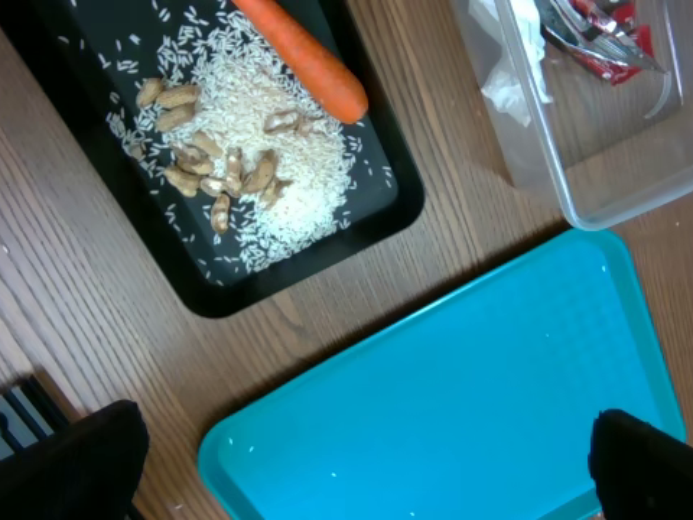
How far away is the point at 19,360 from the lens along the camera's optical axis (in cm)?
36.4

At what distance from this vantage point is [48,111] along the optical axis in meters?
0.32

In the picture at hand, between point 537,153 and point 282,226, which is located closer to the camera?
point 537,153

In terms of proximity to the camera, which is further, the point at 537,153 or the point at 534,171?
the point at 534,171

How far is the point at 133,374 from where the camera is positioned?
379mm

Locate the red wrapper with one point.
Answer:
[644,41]

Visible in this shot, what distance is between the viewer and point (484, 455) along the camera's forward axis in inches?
17.52

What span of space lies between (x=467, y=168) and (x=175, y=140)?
8.50 inches

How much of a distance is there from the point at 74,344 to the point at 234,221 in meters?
0.16

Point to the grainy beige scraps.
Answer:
[238, 152]

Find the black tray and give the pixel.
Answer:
(383,217)

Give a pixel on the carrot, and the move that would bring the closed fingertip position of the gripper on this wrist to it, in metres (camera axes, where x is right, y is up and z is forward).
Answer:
(303, 61), offset (-0.032, 0.164, 0.214)

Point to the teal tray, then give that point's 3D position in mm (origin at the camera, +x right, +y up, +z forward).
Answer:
(485,390), at (128, -120, 424)

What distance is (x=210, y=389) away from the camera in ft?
1.28

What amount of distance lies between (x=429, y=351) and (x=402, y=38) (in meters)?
0.25

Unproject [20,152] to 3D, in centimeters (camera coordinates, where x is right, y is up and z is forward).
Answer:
(-21.8, 7.2, 32.4)

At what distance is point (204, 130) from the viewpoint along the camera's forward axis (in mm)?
329

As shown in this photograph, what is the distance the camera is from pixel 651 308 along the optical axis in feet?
1.39

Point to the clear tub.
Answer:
[687,159]

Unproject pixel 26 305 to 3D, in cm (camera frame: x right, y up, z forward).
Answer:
(-23.4, -3.3, 35.3)

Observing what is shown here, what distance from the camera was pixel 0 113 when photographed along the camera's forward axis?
31.6cm

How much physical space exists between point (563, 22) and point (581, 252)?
7.34 inches

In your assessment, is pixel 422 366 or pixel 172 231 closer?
pixel 172 231
